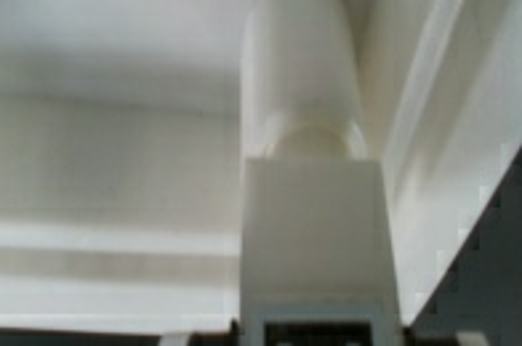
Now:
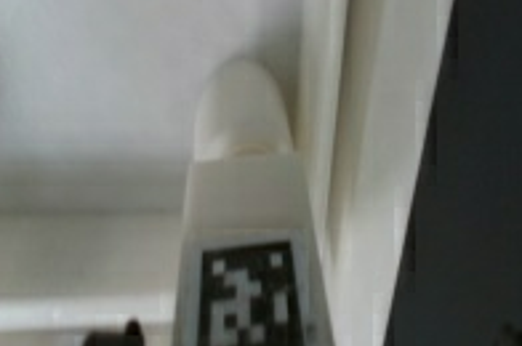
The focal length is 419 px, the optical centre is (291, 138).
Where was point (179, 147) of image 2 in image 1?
[225, 61]
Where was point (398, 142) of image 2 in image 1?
[497, 129]
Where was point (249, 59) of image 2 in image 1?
out of view
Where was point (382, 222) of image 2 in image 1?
[460, 197]
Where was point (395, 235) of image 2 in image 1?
[473, 209]
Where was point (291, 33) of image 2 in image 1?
out of view
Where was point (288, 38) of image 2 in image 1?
out of view
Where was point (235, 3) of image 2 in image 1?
out of view
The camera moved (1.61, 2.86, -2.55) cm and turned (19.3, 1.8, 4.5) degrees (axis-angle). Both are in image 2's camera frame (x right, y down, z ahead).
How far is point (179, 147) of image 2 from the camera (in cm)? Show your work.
In image 1: (225, 61)
Lens distortion: small, but non-square pixels can throw off triangulation
Depth by eye: about 14.6 cm
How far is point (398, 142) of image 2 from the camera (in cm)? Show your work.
In image 1: (497, 129)
Lens distortion: small
With the camera's turn undone = (497, 129) rotated by (-19.3, -1.8, -4.5) degrees = (494, 257)
Shift in y = 257 - 142 = 115 px
Pixels from centre = 257 - 138 = 119 px
Depth = (focal length * move down - pixels from centre * move ahead) / shift = (419 * 2.86 - 119 * (-2.55)) / 115 = (1198.34 - (-303.45)) / 115 = 1501.79 / 115 = 13.1 cm
